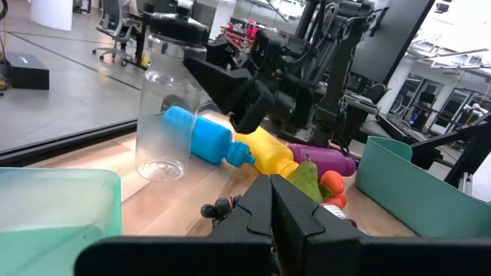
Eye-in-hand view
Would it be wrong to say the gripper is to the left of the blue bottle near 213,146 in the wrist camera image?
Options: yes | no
yes
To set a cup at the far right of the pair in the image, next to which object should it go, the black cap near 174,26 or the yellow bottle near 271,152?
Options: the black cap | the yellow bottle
the yellow bottle
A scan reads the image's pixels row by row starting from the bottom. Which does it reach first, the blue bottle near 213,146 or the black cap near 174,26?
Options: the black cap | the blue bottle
the blue bottle
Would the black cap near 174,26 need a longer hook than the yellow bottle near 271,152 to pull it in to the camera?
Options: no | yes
no
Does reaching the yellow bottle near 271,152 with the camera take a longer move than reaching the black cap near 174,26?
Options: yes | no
yes
